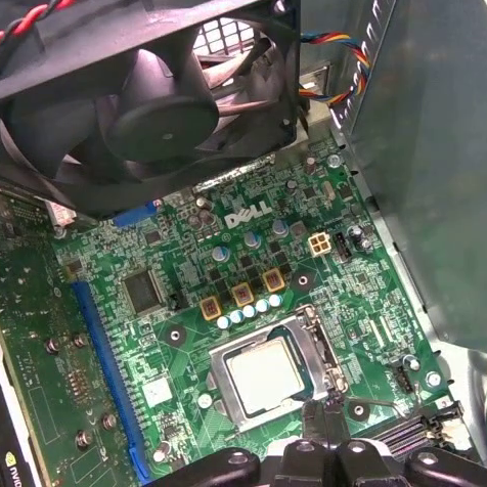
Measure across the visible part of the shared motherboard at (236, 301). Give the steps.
Real span ~ 18.2 cm
Edge pixels: (3, 346), (394, 271)
Apparent span = sqrt((394 - 3)**2 + (346 - 271)**2) = 398 px
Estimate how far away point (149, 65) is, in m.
0.116
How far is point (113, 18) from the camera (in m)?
0.088
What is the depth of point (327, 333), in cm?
22.0
